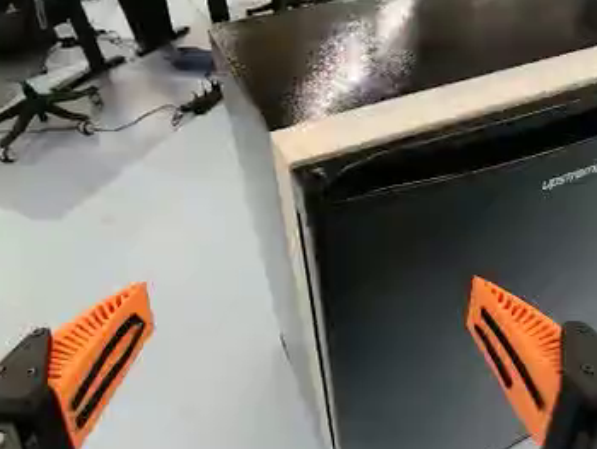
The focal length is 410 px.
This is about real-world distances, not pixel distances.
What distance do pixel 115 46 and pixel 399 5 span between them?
3.259m

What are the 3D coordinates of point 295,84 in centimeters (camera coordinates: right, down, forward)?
(-0.2, -13.1, 37.4)

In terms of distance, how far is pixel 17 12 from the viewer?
61.03 inches

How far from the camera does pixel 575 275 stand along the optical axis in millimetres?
446

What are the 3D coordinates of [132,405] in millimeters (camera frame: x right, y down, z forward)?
(-390, 423, 990)

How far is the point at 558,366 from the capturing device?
4.81 inches

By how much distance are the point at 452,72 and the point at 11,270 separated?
1537 mm

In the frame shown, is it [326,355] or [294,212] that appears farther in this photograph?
[326,355]

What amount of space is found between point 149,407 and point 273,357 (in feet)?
1.003

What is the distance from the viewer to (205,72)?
8.304ft

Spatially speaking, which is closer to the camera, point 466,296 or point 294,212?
point 294,212

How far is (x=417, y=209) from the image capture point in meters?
0.298

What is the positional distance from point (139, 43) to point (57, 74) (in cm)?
66.2

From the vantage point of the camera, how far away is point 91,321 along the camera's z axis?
0.496ft

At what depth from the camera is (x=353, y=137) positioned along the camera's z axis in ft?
0.965

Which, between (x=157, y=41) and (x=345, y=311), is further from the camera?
(x=157, y=41)

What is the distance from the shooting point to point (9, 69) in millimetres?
1814

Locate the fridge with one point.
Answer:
(498,272)

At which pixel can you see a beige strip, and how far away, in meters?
[481, 103], 0.310 meters
